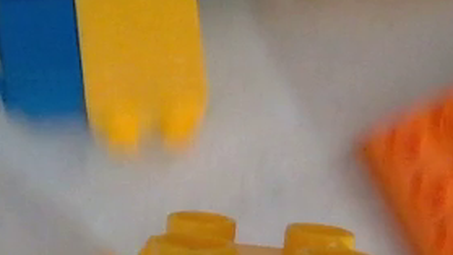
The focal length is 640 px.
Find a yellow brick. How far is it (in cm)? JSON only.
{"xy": [135, 2], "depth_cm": 16.7}
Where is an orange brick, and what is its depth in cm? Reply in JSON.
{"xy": [435, 161], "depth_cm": 18.8}
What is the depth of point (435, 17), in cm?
21.1
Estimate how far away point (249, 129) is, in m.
0.201
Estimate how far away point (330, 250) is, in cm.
7.5
